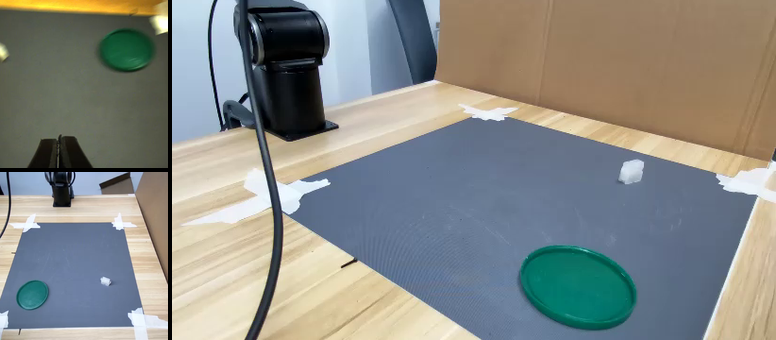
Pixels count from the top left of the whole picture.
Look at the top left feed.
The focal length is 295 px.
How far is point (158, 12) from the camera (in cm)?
51.3
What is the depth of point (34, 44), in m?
0.497
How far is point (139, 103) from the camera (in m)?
0.419
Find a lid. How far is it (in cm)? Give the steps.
Location: (127, 49)
Edges: (98, 50), (154, 50)
Apparent span = 154 − 98 = 56 px
Real span ≈ 8.6 cm
Distance = focal length × real span ÷ apparent span = 295 × 8.6 ÷ 56 = 45.3 cm
